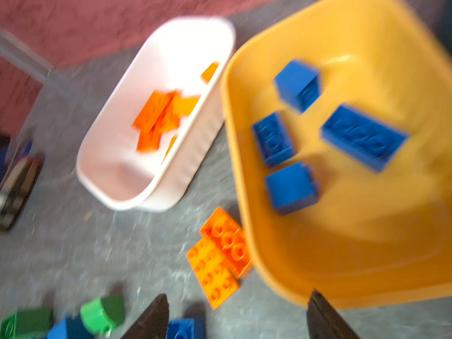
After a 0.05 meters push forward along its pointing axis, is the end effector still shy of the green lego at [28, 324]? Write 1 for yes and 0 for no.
1
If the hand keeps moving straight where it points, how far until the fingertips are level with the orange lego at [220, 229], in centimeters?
~12.2 centimeters
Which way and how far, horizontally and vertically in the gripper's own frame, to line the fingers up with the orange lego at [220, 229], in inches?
0.5 inches to the left; 2.1 inches down
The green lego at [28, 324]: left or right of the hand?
left
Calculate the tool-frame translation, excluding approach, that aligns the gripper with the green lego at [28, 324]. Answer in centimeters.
26.7 centimeters to the left; 18.9 centimeters down
